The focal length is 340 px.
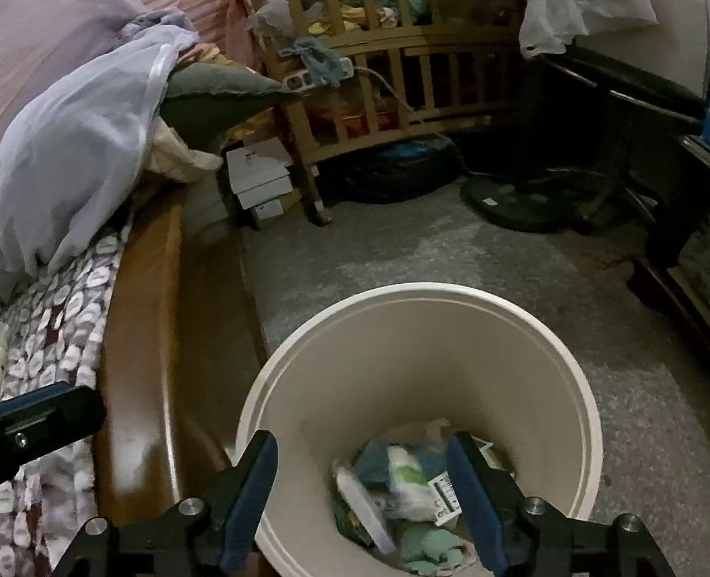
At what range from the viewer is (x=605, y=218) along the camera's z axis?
84.3 centimetres

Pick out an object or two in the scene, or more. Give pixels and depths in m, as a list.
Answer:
- white tablet box [362, 506]: 0.307 m
- white-and-green plastic packet [409, 486]: 0.304 m
- round white plastic bin [574, 401]: 0.207 m

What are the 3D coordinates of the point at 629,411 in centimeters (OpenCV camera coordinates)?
(54.7, 21.3, 48.9)

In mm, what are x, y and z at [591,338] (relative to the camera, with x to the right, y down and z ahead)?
(516, 86, 620)

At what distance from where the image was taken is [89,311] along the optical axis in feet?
0.75

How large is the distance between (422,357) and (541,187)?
897mm

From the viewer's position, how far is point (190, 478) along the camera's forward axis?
0.14 m

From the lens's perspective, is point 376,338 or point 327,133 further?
point 327,133

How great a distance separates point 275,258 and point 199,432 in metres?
0.82

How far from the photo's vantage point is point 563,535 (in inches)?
2.04

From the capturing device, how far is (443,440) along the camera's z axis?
0.40 meters

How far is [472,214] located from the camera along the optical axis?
0.97 metres

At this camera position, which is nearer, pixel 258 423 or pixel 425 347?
pixel 258 423

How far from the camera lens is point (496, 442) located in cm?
35.2

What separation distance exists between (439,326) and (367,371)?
8.6cm

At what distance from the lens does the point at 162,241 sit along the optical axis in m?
0.29

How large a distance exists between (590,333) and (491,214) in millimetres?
437
